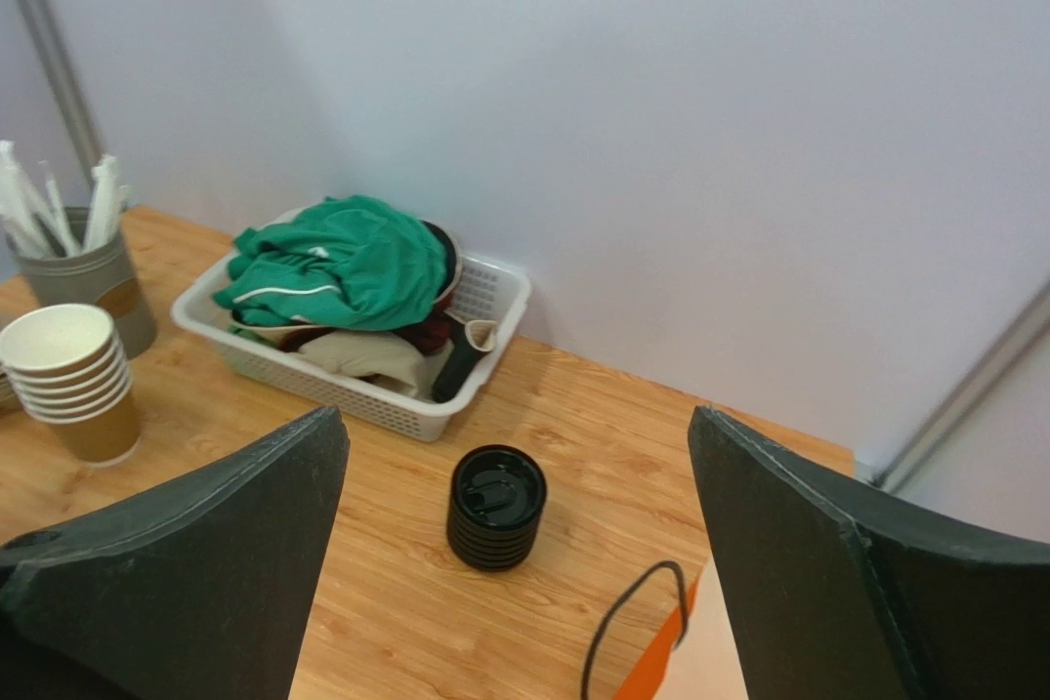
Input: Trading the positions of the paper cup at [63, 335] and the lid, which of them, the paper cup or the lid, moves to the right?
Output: the paper cup
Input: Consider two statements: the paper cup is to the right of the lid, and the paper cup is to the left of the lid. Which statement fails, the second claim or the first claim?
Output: the first claim
